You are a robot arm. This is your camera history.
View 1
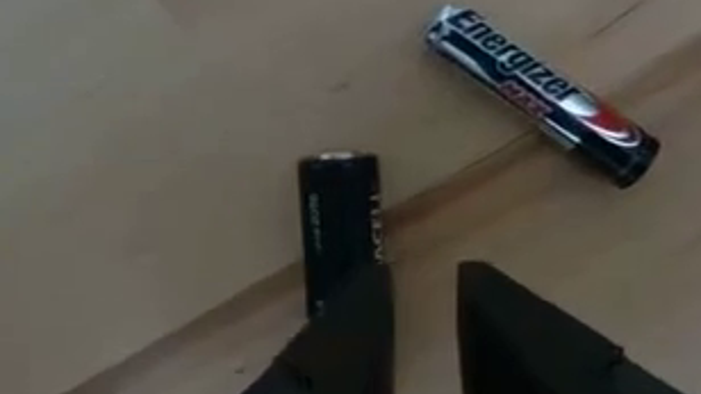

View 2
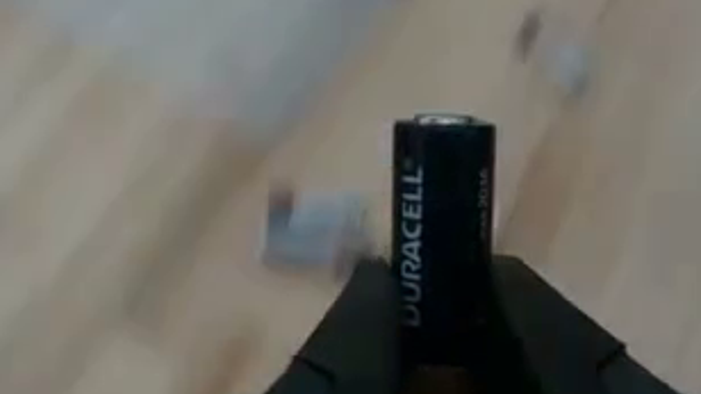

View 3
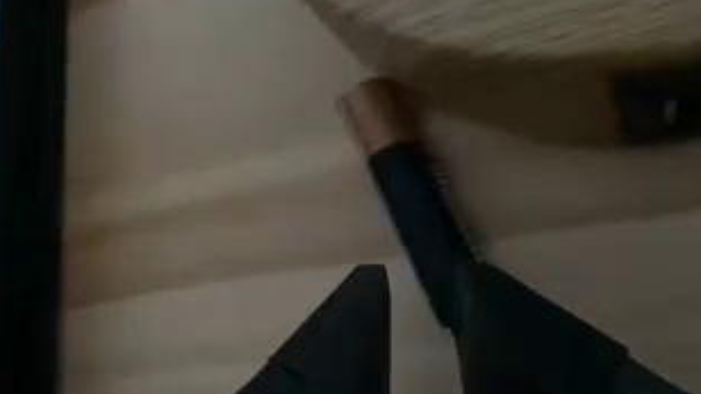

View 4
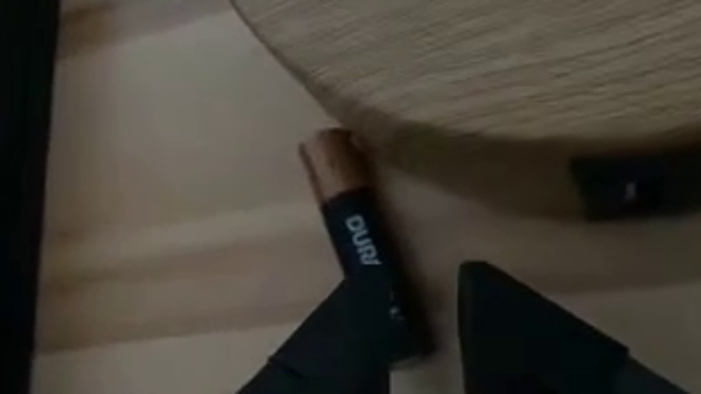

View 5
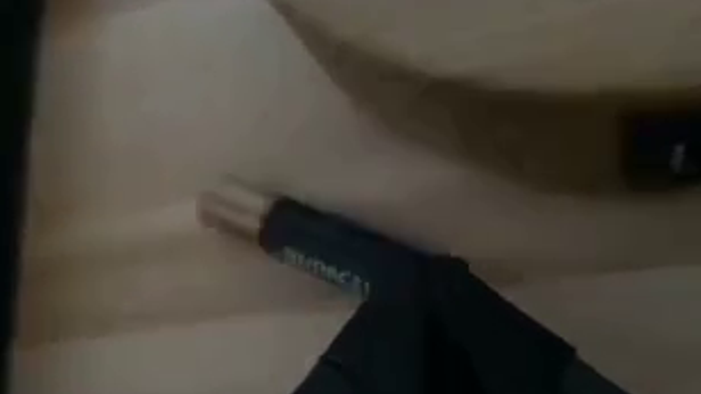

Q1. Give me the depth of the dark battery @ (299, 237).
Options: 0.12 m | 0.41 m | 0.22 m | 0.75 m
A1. 0.12 m

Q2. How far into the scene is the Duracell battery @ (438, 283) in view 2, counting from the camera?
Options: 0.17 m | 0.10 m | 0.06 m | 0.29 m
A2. 0.10 m

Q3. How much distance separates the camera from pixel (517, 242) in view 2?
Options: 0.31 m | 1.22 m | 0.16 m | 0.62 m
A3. 0.31 m

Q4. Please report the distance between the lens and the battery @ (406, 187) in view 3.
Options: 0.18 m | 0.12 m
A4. 0.12 m

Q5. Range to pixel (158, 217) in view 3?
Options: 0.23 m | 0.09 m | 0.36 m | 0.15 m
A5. 0.15 m

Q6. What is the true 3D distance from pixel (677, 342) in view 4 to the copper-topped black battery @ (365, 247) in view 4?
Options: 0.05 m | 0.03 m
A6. 0.05 m

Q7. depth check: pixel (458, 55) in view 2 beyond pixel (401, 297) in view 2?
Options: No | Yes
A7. Yes

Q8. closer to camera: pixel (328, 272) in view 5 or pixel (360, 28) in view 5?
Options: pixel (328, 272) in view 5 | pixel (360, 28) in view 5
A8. pixel (360, 28) in view 5

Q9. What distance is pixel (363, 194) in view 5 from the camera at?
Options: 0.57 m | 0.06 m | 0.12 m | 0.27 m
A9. 0.12 m

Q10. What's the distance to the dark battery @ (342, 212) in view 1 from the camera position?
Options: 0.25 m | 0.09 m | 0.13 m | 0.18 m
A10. 0.13 m

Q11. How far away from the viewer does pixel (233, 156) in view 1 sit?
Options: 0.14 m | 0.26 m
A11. 0.14 m

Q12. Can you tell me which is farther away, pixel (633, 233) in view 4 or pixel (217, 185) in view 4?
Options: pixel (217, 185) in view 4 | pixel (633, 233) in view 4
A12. pixel (217, 185) in view 4

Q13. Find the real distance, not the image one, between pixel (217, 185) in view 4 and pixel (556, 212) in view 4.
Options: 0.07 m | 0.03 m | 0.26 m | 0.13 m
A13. 0.07 m

